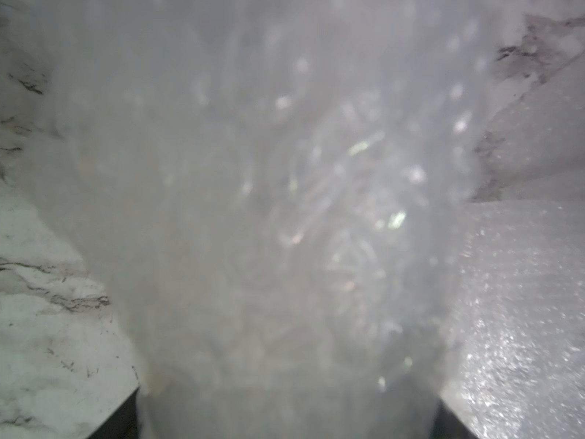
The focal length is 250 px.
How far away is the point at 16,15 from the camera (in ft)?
0.361

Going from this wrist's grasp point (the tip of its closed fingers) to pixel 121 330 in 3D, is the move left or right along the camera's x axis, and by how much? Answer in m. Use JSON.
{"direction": "left", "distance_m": 0.104}

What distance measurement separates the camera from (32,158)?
0.398 ft

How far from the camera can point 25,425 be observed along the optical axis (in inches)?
5.73

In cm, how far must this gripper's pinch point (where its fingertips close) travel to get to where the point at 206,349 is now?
9.0

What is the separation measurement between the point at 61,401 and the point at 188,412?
6.12 inches

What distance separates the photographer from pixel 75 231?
13.3cm

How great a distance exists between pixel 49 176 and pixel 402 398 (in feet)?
0.630

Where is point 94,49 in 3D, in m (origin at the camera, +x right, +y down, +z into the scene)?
(-0.100, -0.081, 0.120)

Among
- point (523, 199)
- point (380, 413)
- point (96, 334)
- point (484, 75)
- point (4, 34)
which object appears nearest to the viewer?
point (380, 413)

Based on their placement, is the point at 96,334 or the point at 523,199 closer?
the point at 96,334

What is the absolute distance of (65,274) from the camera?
13.6 cm

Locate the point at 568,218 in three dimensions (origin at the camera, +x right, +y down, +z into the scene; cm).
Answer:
(22.6, -0.1, 21.5)

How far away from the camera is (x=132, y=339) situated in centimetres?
15.1

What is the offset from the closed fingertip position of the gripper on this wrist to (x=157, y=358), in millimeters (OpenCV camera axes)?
(-83, 33, 60)

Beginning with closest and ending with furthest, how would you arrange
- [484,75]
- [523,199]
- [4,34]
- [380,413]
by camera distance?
[380,413] < [4,34] < [484,75] < [523,199]

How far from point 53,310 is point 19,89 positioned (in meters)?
0.114

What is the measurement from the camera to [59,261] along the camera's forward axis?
0.133m

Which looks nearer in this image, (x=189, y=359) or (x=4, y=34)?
(x=4, y=34)

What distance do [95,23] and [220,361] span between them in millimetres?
195

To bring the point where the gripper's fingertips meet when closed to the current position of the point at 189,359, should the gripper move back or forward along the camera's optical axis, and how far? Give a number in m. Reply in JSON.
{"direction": "forward", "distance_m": 0.064}

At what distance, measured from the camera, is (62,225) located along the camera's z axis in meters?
0.131

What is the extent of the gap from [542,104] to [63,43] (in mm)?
305

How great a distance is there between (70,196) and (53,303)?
0.204 feet

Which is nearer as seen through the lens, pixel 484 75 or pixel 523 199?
pixel 484 75

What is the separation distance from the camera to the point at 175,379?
0.158 meters

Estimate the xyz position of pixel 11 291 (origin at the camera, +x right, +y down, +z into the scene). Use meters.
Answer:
(-0.161, 0.038, 0.130)
